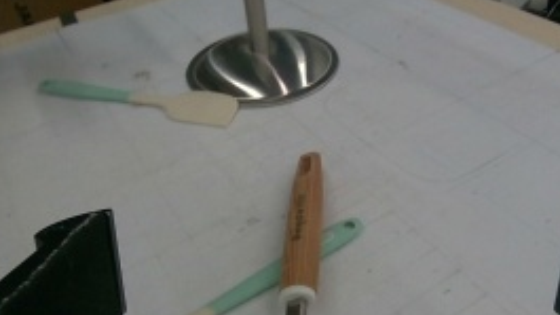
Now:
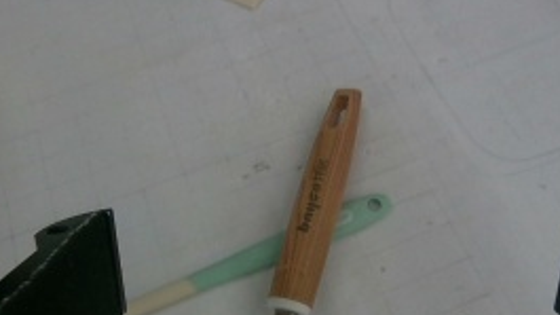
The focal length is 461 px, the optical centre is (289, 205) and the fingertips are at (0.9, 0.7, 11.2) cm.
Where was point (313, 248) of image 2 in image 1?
[307, 249]
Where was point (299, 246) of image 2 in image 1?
[295, 250]
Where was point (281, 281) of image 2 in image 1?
[286, 276]
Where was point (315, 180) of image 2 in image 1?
[298, 207]
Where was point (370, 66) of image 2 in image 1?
[322, 145]
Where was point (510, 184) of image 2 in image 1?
[450, 196]
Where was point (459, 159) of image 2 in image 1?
[406, 188]
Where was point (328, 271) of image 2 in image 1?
[324, 278]
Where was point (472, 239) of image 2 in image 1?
[434, 236]
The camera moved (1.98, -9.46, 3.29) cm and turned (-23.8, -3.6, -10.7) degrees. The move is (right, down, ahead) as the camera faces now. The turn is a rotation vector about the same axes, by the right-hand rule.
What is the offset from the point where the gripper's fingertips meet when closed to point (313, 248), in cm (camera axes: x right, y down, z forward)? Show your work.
Match in image 1: (307, 249)
Lens distortion: small
With the camera's turn undone = (307, 249) rotated by (23.8, 3.6, 10.7) degrees = (348, 59)
Parallax in y = 59 − 248 = -189 px
Pixels from centre = 59 − 205 = -146 px
Depth = (focal length × move down − pixels from centre × move ahead) ÷ parallax = (461 × (-9.46) − (-146) × 3.29) ÷ (-189) = (-4361.06 − (-480.34)) ÷ (-189) = -3880.72 ÷ (-189) = 20.5 cm
Right of the camera = (x − centre x) × depth ÷ focal length = (313 − 289) × 20.5 ÷ 461 = 1.1 cm
Down from the camera = (y − centre y) × depth ÷ focal length = (248 − 205) × 20.5 ÷ 461 = 1.9 cm
Offset = (right, down, depth) − fingertips = (1.1, 1.9, 20.5) − (0.9, 0.7, 11.2) = (0.2, 1.2, 9.3) cm
Between the fingers? no
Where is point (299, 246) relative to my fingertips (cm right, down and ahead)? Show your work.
Match in image 1: (295, 250)
Lens distortion: small
With the camera's turn undone = (295, 250) rotated by (23.8, 3.6, 10.7) degrees = (335, 57)
Parallax in y = 57 − 246 = -189 px
Pixels from centre = 57 − 205 = -148 px
Depth = (focal length × move down − pixels from centre × move ahead) ÷ parallax = (461 × (-9.46) − (-148) × 3.29) ÷ (-189) = (-4361.06 − (-486.92)) ÷ (-189) = -3874.14 ÷ (-189) = 20.5 cm
Right of the camera = (x − centre x) × depth ÷ focal length = (299 − 289) × 20.5 ÷ 461 = 0.4 cm
Down from the camera = (y − centre y) × depth ÷ focal length = (246 − 205) × 20.5 ÷ 461 = 1.8 cm
Offset = (right, down, depth) − fingertips = (0.4, 1.8, 20.5) − (0.9, 0.7, 11.2) = (-0.5, 1.1, 9.3) cm
Between the fingers? no
